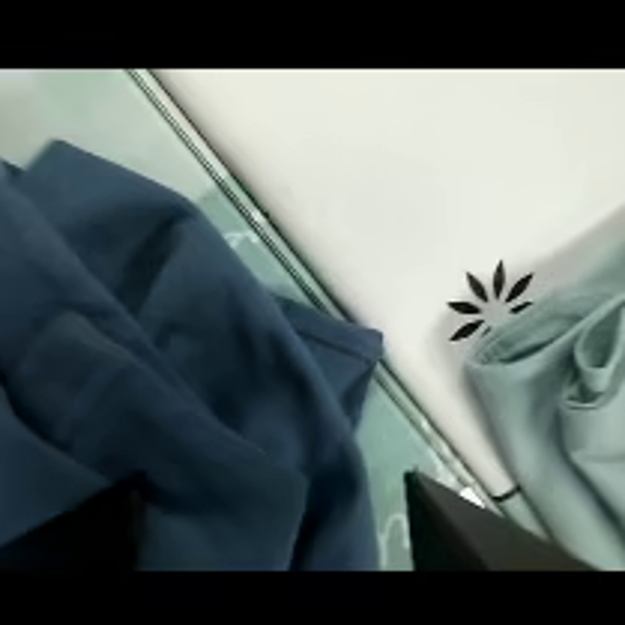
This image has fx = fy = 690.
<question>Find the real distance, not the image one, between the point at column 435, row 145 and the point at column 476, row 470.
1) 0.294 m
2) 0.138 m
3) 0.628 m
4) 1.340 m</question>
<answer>2</answer>
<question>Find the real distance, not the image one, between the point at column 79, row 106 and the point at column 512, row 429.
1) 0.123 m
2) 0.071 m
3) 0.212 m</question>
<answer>3</answer>
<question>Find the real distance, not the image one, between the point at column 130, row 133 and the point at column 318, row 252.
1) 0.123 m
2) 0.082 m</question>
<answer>2</answer>
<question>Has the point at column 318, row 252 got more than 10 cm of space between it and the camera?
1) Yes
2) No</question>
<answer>1</answer>
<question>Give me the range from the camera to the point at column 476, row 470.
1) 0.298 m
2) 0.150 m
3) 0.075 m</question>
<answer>1</answer>
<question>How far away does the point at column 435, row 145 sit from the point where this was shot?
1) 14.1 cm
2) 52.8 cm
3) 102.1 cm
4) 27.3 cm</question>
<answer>4</answer>
